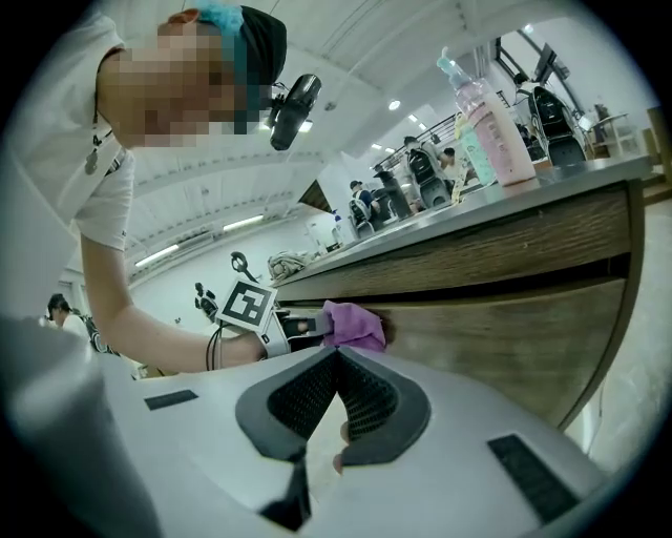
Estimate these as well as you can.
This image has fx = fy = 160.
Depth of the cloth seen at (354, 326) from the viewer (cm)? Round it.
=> Roughly 22 cm.
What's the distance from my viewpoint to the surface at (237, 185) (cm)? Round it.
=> Roughly 276 cm from the viewpoint.
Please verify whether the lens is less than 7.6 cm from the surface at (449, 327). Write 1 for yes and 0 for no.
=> 0
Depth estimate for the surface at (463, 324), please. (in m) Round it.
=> I'd say 0.14 m.
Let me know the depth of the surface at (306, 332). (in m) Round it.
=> 0.22 m, roughly.
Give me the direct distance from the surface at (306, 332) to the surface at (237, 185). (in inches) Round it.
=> 147 in
